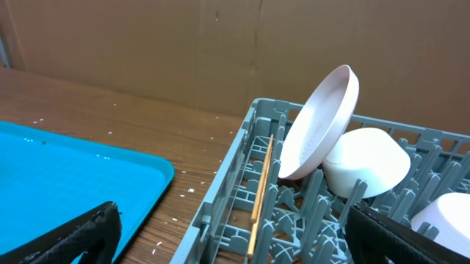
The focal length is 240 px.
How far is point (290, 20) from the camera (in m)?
0.53
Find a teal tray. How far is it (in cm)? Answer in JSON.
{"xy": [66, 173], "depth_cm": 37.4}
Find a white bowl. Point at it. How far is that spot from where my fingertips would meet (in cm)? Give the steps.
Where the fingertips would meet: at (232, 218), depth ≈ 9.5 cm
White bowl: at (368, 158), depth ≈ 31.0 cm
Ahead = object depth − fingertip depth = 31.0 − 9.5 = 21.5 cm
Right of the fingertips ≈ 17.7 cm
Down from the fingertips ≈ 0.0 cm
Distance = √(ahead² + right² + down²) = √(21.5² + 17.7² + 0.0²) = 27.8 cm
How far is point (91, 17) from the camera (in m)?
0.66
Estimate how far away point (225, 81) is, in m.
0.63
